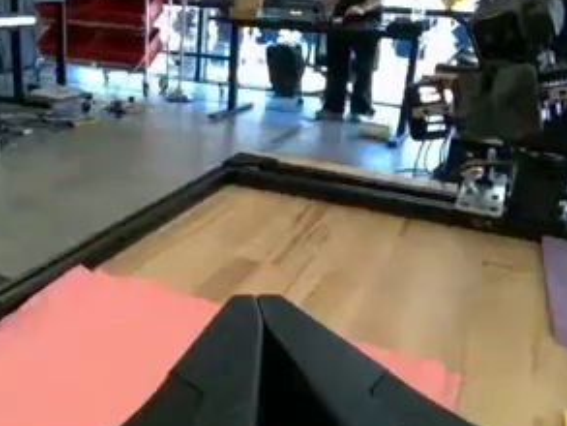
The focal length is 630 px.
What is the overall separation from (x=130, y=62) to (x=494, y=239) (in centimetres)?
472.7

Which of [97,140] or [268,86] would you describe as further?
[268,86]

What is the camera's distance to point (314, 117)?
16.984ft

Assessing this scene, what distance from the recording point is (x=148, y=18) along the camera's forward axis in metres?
4.847

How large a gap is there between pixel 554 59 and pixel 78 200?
2651 millimetres

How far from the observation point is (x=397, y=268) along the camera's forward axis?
2.036 feet

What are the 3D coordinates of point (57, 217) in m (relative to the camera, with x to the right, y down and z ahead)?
(-1.016, 0.020, 2.709)

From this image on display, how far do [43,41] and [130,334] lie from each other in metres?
5.080

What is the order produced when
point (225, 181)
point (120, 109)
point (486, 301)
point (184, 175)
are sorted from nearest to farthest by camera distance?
point (486, 301)
point (225, 181)
point (184, 175)
point (120, 109)

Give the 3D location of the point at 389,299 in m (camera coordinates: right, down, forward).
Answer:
(0.090, 0.074, 0.555)

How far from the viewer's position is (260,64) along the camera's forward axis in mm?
5148

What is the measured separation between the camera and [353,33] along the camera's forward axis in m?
4.338

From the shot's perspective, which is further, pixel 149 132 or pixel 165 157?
pixel 149 132

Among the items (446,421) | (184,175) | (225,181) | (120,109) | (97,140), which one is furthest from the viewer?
(120,109)

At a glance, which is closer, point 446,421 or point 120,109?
point 446,421

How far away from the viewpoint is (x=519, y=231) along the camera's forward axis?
739 millimetres

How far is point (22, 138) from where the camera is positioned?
12.782ft

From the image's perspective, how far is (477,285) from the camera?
60.1 centimetres

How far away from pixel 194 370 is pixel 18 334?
402 mm

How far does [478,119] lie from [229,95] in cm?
462.5

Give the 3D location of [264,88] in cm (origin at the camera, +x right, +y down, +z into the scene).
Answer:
(-17.4, -102.7, 518.7)

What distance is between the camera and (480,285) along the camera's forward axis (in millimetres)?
601

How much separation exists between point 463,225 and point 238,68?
4.565 m
